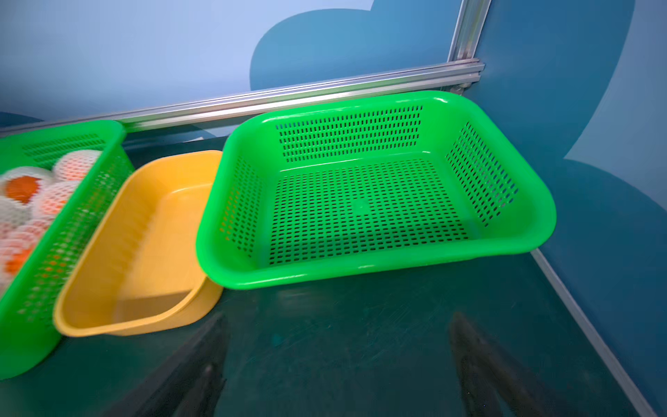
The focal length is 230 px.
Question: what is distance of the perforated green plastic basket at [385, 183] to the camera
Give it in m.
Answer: 0.396 meters

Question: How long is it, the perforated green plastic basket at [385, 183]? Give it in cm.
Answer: 37.6 centimeters

